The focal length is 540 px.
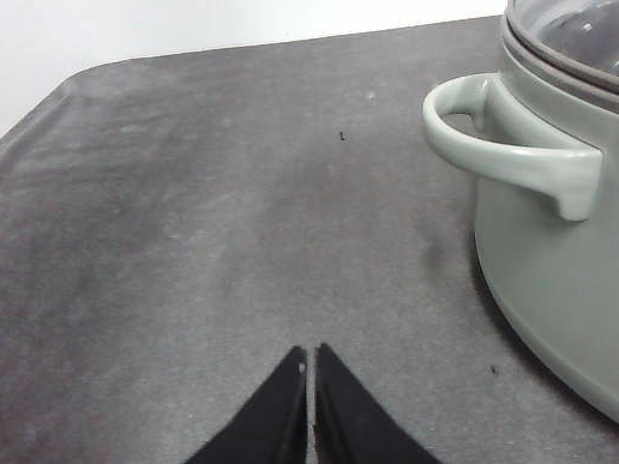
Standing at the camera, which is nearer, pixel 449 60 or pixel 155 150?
pixel 155 150

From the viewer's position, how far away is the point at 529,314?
0.225 meters

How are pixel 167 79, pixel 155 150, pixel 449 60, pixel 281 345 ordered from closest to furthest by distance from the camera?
pixel 281 345 → pixel 155 150 → pixel 449 60 → pixel 167 79

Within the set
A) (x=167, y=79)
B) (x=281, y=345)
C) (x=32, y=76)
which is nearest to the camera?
(x=281, y=345)

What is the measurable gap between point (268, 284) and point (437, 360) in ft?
0.362

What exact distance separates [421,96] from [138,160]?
0.266 metres

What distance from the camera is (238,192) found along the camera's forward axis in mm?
417

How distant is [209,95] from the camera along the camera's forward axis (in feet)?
1.948

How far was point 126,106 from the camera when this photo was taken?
60.1 centimetres

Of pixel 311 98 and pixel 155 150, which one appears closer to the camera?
pixel 155 150

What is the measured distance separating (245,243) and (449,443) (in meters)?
0.185

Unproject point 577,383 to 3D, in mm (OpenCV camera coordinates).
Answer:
(106, 60, 215)

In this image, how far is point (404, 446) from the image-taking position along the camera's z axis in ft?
0.233

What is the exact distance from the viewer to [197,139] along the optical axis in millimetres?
504

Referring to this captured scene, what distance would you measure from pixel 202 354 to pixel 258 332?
3.1 cm

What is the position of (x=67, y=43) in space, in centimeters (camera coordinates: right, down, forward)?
(-30.9, -24.1, 70.5)

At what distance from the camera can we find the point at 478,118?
0.224 meters

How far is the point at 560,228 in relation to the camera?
186mm

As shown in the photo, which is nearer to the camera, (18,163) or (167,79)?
(18,163)

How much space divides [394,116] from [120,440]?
1.143 feet

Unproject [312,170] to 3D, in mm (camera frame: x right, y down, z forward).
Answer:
(2, -48, 428)

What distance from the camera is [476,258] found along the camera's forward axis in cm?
31.7

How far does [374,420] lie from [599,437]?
0.186 meters
